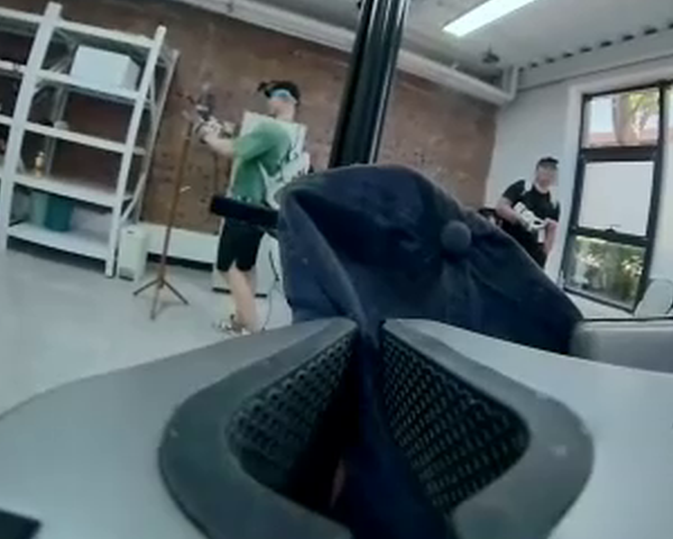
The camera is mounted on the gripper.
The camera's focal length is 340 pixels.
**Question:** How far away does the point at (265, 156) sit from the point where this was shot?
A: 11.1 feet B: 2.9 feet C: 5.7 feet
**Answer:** C

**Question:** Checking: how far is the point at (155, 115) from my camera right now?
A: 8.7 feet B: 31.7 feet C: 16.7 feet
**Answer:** A

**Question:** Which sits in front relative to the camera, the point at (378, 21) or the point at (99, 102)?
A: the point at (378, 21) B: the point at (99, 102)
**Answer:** A

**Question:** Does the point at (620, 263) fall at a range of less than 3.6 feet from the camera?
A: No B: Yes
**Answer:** A

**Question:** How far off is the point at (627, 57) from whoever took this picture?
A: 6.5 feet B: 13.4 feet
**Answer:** A

